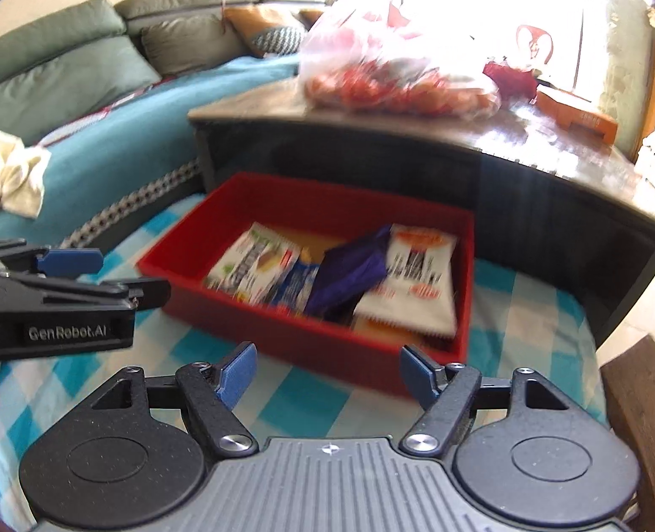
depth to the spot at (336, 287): 25.3 centimeters
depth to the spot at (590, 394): 21.5 centimeters
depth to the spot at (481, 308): 29.0 centimeters
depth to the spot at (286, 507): 3.9 centimeters
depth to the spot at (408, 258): 26.8 centimeters
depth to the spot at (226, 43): 103.5 centimeters
